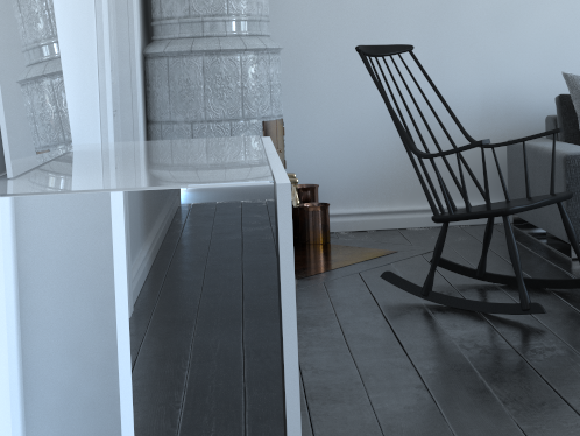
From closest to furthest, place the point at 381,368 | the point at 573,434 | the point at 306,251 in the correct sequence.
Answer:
the point at 573,434, the point at 381,368, the point at 306,251

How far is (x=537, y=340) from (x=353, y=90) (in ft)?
8.38

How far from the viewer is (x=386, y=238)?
5487 millimetres

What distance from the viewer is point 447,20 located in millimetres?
5623

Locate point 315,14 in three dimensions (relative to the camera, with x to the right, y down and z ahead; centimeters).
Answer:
(14, -112, 558)

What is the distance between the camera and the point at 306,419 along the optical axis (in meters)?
2.78

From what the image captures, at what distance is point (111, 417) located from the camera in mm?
1756

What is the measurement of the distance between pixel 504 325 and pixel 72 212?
87.7 inches

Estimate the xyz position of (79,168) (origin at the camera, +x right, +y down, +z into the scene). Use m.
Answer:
(-1.15, -0.27, 5.65)

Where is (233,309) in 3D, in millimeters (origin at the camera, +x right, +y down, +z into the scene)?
(-93, 150, 1740)

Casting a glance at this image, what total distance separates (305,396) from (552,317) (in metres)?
1.13

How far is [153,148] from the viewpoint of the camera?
5888 millimetres

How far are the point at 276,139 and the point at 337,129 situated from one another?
0.60 meters

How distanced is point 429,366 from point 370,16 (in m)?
2.88

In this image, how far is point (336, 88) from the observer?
5.65 meters

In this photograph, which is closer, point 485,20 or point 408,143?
point 408,143

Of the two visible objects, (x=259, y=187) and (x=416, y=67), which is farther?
(x=416, y=67)

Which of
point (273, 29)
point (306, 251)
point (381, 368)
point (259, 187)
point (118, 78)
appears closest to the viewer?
point (259, 187)

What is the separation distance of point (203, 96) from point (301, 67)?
0.86 m

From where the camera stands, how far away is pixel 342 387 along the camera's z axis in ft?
9.91

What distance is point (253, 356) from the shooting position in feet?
5.75

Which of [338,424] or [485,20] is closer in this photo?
[338,424]

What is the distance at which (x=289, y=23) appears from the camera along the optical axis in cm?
559
